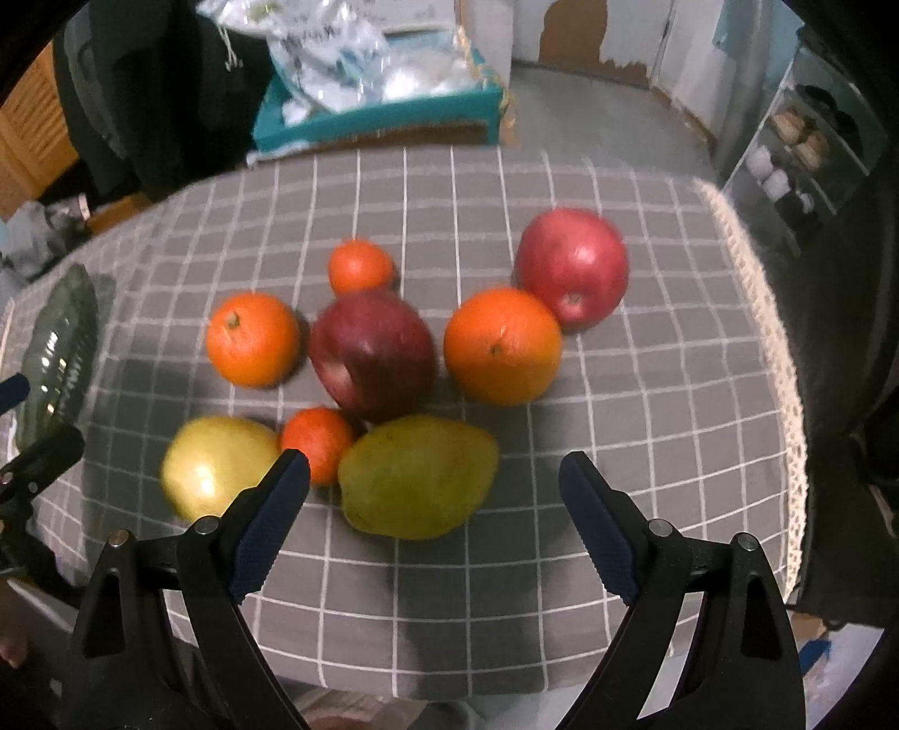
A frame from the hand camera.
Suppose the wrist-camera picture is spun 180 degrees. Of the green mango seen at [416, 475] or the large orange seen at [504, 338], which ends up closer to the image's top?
the green mango
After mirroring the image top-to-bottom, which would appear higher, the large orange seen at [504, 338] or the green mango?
the green mango
